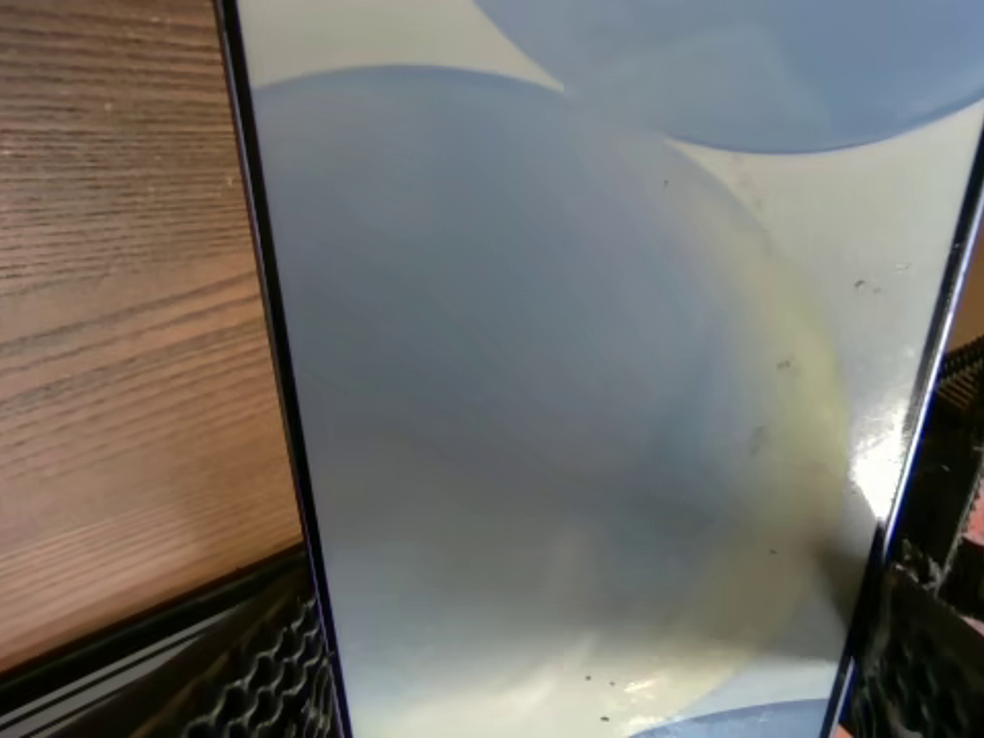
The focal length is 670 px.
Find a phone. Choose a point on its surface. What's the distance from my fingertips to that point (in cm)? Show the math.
Where the fingertips would meet: pixel (558, 606), depth ≈ 9.5 cm
Phone: pixel (616, 208), depth ≈ 7.2 cm
Ahead = object depth − fingertip depth = 7.2 − 9.5 = -2.3 cm
Right of the fingertips ≈ 0.6 cm
Down from the fingertips ≈ -5.1 cm
Distance = √(ahead² + right² + down²) = √((-2.3)² + 0.6² + (-5.1)²) = 5.6 cm
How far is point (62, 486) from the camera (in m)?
0.244
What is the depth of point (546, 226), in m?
0.073
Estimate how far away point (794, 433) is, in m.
0.083
